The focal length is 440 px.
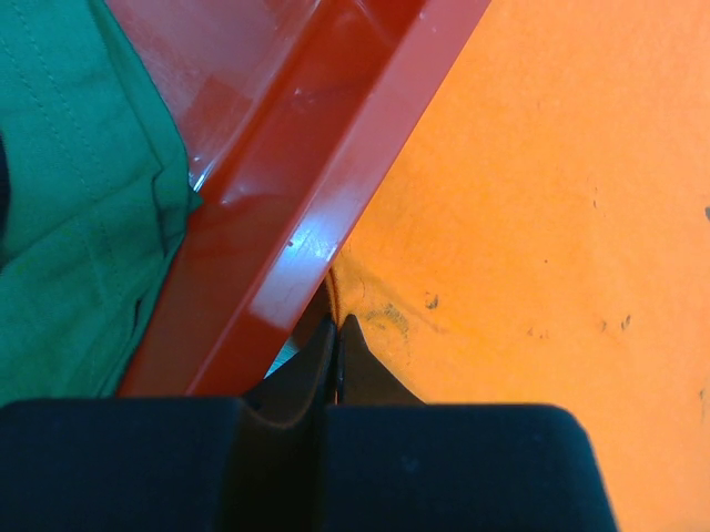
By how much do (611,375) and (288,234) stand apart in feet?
0.971

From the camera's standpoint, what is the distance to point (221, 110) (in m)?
0.145

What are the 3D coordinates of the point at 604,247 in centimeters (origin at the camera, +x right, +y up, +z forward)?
(15.4, 1.5, 27.0)

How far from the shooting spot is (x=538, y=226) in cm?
23.7

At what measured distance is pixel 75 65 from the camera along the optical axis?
0.375ft

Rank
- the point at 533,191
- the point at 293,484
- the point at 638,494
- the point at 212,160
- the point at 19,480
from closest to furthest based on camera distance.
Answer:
the point at 19,480 → the point at 293,484 → the point at 212,160 → the point at 533,191 → the point at 638,494

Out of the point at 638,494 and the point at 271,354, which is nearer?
the point at 271,354

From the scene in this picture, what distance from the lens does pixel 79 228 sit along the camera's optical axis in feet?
0.400

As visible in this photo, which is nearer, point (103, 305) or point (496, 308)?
point (103, 305)

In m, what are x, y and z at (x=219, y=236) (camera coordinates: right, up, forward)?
(-0.039, 0.010, 0.122)

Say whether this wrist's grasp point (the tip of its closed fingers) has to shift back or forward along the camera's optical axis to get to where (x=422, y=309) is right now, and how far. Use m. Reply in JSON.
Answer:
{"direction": "forward", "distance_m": 0.058}

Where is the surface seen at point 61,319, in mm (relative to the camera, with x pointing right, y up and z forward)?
(-89, -14, 128)

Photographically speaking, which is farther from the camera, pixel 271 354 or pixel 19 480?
pixel 271 354

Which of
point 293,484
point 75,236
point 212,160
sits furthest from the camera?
point 212,160

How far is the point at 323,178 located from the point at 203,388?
0.050 metres

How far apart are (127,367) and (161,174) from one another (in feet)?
0.200

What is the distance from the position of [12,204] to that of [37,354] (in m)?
0.044

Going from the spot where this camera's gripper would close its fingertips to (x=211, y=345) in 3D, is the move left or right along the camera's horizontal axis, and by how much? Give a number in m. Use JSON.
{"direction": "left", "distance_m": 0.024}

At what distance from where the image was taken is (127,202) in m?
0.125

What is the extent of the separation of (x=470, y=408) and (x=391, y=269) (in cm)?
16.2

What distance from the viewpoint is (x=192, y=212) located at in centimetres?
14.3

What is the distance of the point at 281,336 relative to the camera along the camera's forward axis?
0.093 metres

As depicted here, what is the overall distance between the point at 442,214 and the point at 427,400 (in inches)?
3.69

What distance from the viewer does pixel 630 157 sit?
26.7 centimetres

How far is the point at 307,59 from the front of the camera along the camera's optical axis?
0.140 meters

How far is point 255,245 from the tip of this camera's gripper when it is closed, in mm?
58

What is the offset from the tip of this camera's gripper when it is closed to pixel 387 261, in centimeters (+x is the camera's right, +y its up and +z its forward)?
(2.0, 2.3, 4.4)
